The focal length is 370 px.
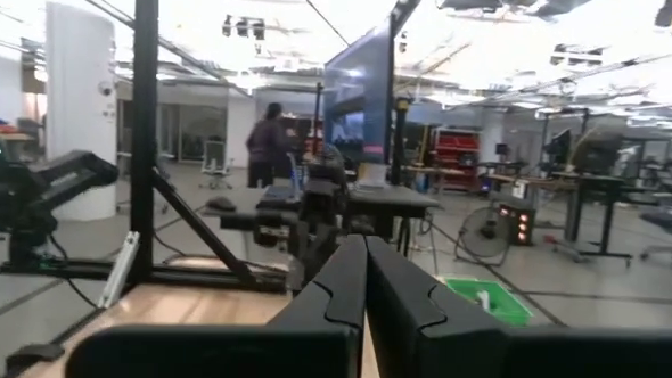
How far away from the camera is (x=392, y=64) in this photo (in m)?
1.08

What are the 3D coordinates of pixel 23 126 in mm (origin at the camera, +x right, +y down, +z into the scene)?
(-3522, -699, 4066)

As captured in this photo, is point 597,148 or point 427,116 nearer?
point 597,148

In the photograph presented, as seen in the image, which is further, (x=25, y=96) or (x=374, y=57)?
(x=25, y=96)

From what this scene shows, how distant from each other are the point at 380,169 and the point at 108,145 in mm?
3897

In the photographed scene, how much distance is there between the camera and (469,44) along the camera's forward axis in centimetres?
510.7

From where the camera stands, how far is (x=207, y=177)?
5.25 m

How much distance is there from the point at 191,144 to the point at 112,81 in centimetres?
144.8

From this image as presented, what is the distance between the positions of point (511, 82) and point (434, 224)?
2.40 m

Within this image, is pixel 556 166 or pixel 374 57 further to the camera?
pixel 556 166

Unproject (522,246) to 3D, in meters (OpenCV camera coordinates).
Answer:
(2.368, 0.732, 4.725)

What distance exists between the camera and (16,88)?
431.9cm

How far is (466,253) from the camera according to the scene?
4.17 meters

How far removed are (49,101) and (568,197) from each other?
6048 mm

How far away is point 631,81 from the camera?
5188 mm

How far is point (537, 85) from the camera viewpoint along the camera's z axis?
5356mm

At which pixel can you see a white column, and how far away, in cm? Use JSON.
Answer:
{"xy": [66, 106], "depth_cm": 373.9}

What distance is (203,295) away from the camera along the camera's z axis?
71.8 cm
